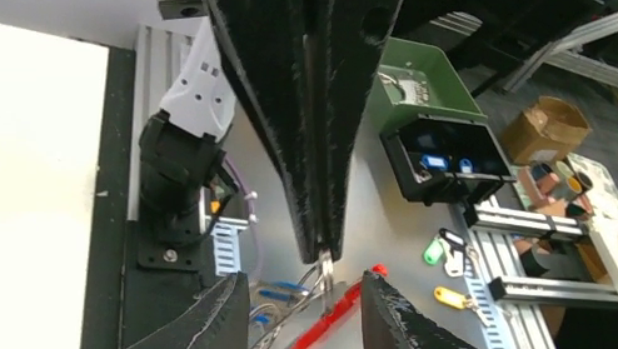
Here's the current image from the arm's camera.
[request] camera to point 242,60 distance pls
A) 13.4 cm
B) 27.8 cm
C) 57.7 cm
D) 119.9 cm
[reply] A)
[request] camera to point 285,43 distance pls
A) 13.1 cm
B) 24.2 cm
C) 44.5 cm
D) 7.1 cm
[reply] A)
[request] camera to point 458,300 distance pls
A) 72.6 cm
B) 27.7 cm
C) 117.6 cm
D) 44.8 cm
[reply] A)
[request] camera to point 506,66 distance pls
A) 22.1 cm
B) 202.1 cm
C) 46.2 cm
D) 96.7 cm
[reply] B)
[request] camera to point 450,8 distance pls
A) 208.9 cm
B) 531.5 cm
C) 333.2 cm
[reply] A)
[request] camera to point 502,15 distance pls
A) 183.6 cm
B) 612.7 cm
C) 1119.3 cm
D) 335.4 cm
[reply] A)
